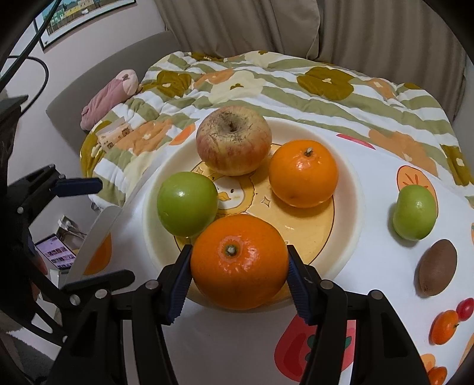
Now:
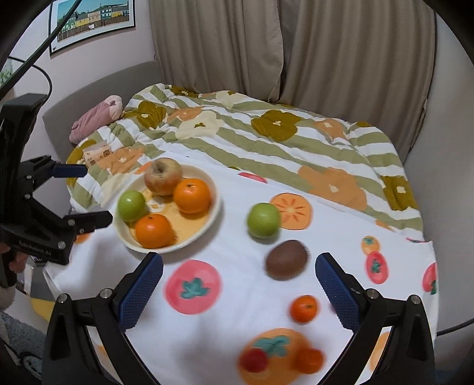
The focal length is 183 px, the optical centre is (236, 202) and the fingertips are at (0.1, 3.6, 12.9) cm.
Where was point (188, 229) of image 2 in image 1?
[306, 237]
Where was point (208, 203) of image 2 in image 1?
[334, 186]
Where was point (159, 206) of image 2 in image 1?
[231, 196]
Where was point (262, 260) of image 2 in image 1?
[413, 273]
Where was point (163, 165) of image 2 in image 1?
[237, 118]
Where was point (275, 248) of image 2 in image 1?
[428, 254]
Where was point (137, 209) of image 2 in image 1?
[205, 210]
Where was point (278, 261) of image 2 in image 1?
[436, 272]
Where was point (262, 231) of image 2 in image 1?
[419, 231]
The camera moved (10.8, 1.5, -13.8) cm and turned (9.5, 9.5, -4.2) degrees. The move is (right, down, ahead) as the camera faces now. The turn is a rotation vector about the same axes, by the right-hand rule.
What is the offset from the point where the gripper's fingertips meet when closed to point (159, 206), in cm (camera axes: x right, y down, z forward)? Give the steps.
Same point in image 1: (231, 196)
Lens distortion: too large to triangulate
Estimated depth ≈ 31.6 cm
Right of the camera ≈ -14.4 cm
Down from the camera ≈ 0.7 cm
From the fingertips = (right, down, depth) - fingertips = (-14.4, 0.7, 31.6) - (0.1, 3.6, 12.9) = (-14.5, -2.9, 18.7) cm
Between the fingers? no
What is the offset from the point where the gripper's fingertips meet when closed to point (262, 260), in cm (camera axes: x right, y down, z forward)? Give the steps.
Same point in image 1: (413, 273)
Lens distortion: too large to triangulate
Estimated depth ≈ 25.7 cm
Right of the camera ≈ 3.8 cm
Down from the camera ≈ 8.5 cm
From the fingertips = (right, down, depth) - fingertips = (3.8, 8.5, 25.7) - (0.1, 3.6, 12.9) = (3.7, 4.9, 12.8) cm
Between the fingers? no
